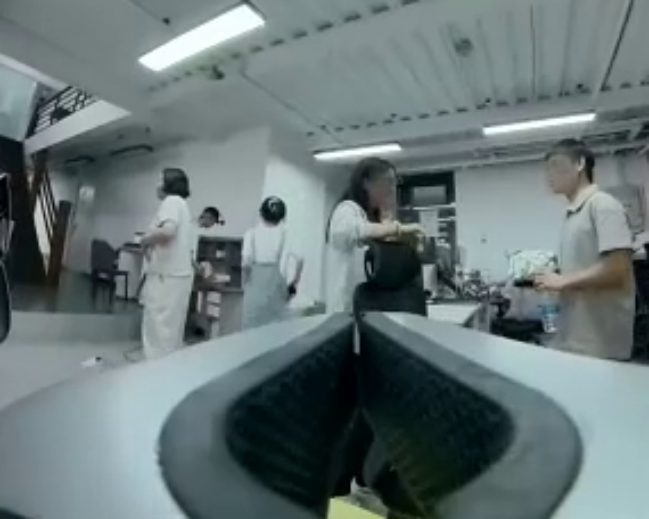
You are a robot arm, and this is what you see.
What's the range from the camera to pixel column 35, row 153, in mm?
4393

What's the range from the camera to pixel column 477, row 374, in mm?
76

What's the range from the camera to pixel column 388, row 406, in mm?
104

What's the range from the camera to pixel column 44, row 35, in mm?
2256

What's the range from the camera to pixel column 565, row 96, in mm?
2918

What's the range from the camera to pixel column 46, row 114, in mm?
4270

